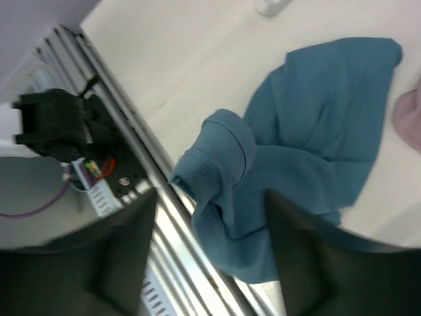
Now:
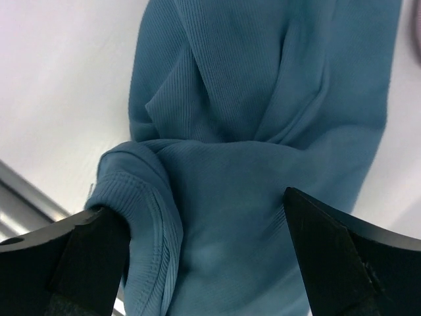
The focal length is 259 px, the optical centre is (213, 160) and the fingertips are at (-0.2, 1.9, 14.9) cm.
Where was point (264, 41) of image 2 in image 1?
[310, 112]
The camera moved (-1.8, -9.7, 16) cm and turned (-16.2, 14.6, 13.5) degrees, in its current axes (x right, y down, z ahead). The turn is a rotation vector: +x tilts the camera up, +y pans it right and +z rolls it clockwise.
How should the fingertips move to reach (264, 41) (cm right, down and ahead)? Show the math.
In image 1: (310, 112)
Lens distortion: small
With the camera's turn undone = (310, 112) rotated by (16.2, -14.6, -13.5) degrees = (223, 20)
Shift in x = 223 - 264 = -41 px
Pixels from centre = 223 - 213 = 10 px
Depth = (focal length * move right - pixels from centre * move ahead) / shift = (259 * (-1.8) - 10 * 16) / (-41) = (-466.2 - 160) / (-41) = -626.2 / (-41) = 15.3 cm
Right of the camera = (x - centre x) * depth / focal length = (264 - 213) * 15.3 / 259 = 3.0 cm
Down from the camera = (y - centre y) * depth / focal length = (41 - 160) * 15.3 / 259 = -7.0 cm
Offset = (right, down, depth) - fingertips = (3.0, -7.0, 15.3) - (-0.2, 1.9, 14.9) = (3.2, -8.9, 0.4) cm
Between the fingers? no
